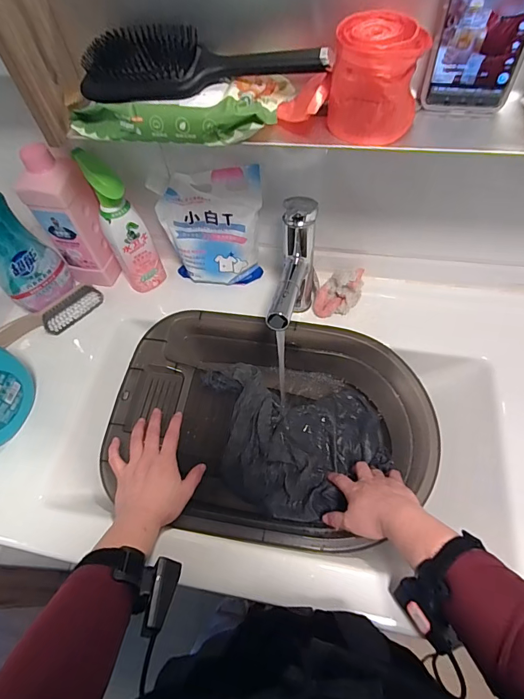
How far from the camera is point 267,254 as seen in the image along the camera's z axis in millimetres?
694

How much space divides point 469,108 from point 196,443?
0.534 metres

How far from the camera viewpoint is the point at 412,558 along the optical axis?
1.325ft

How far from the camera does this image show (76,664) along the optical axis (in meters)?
0.342

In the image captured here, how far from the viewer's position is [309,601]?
18.09 inches

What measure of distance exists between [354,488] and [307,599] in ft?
0.476

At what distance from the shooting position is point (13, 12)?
1.173ft

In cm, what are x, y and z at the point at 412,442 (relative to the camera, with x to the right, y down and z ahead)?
(22.4, 13.8, 58.5)

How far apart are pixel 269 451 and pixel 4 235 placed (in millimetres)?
498

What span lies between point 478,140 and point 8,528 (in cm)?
81.0

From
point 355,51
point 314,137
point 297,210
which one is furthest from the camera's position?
point 297,210

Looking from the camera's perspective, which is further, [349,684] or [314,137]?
[314,137]

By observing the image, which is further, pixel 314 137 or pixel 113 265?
pixel 113 265

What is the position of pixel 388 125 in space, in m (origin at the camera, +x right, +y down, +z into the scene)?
(0.120, -0.212, 0.372)

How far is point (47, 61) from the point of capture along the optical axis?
405 millimetres

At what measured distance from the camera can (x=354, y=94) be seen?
0.352m

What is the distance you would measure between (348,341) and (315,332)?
5.5 cm

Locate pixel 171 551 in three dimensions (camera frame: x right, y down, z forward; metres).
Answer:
(-0.110, 0.245, 0.478)

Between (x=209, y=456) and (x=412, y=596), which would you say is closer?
(x=412, y=596)

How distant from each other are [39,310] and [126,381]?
0.673 feet

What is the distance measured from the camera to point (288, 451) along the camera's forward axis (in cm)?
59.4

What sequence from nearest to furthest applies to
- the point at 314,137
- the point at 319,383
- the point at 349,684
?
the point at 349,684, the point at 314,137, the point at 319,383

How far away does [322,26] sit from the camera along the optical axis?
1.304 feet
